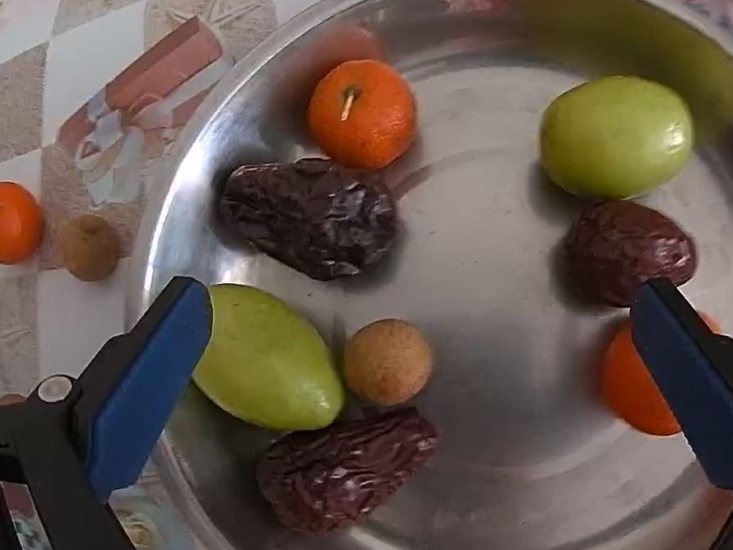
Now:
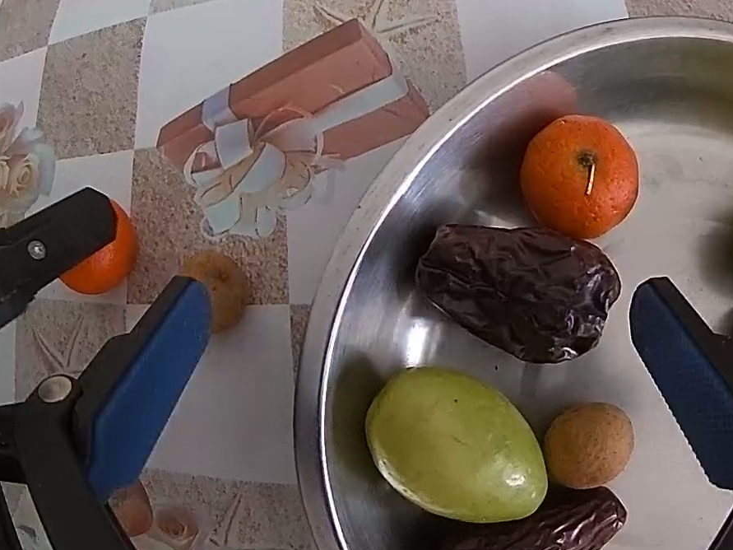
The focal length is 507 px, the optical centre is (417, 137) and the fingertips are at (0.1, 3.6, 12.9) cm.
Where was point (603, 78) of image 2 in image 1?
[385, 26]
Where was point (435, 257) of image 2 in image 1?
[231, 191]
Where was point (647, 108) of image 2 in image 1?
[443, 49]
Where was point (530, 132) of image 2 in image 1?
[317, 79]
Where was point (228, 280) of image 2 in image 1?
[94, 235]
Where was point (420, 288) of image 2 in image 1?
[228, 220]
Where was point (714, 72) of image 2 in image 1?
[506, 6]
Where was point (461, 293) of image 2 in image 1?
[253, 219]
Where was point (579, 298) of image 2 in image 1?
[339, 212]
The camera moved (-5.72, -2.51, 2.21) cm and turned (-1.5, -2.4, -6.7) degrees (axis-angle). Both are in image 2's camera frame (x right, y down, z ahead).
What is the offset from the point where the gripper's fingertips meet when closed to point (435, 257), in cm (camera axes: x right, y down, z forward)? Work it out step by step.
Match in image 1: (231, 191)
Lens distortion: small
With the camera's turn undone = (231, 191) rotated by (1.5, 2.4, 6.7) degrees = (251, 156)
Shift in x = 251 − 435 = -184 px
Pixels from centre = 251 − 417 = -166 px
Depth = (focal length × move right − pixels from centre × move ahead) / shift = (507 × (-5.72) − (-166) × 2.21) / (-184) = (-2900.04 − (-366.86)) / (-184) = -2533.18 / (-184) = 13.8 cm
Right of the camera = (x − centre x) × depth / focal length = (435 − 417) × 13.8 / 507 = 0.5 cm
Down from the camera = (y − centre y) × depth / focal length = (257 − 137) × 13.8 / 507 = 3.3 cm
From the fingertips = (right, down, depth) − fingertips = (0.5, 3.3, 13.8) − (0.1, 3.6, 12.9) = (0.4, -0.3, 0.9) cm
Between the fingers? maybe
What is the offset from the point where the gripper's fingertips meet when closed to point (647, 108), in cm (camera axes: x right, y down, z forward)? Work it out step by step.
Match in image 1: (443, 49)
Lens distortion: too large to triangulate
Depth by eye ≈ 15.3 cm
Right of the camera ≈ 7.5 cm
Down from the camera ≈ -1.0 cm
From the fingertips = (right, down, depth) − fingertips = (7.5, -1.0, 15.3) − (0.1, 3.6, 12.9) = (7.4, -4.6, 2.4) cm
Between the fingers? no
